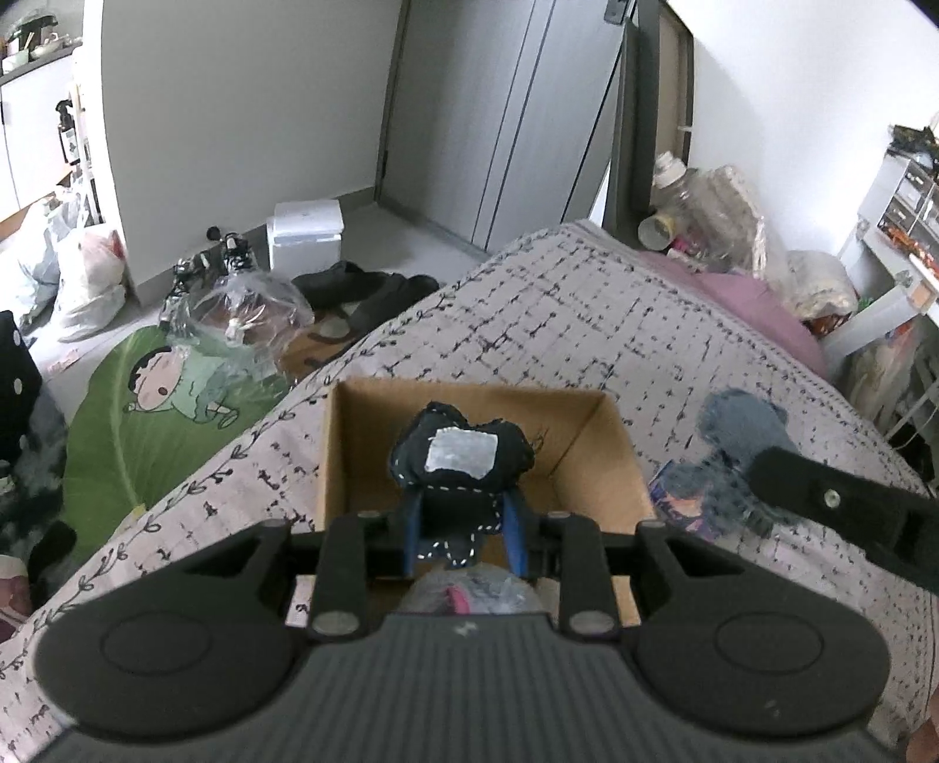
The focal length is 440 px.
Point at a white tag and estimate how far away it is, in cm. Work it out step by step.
Position in the image: (468, 451)
Edge pixels: (429, 447), (494, 459)
Span in the image = √((494 - 429)² + (459 - 447)²) = 66 px
Real span ≈ 2.4 cm
Depth = focal length · real span / span in the image = 440 · 2.4 / 66 = 16.0 cm
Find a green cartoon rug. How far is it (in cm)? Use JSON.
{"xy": [158, 409], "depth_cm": 76.9}
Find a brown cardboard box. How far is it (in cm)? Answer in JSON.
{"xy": [585, 470], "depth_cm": 25.9}
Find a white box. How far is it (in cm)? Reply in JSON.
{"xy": [304, 231], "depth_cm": 104.7}
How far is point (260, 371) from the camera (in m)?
0.867
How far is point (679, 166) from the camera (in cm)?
59.9
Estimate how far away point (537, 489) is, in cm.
29.6
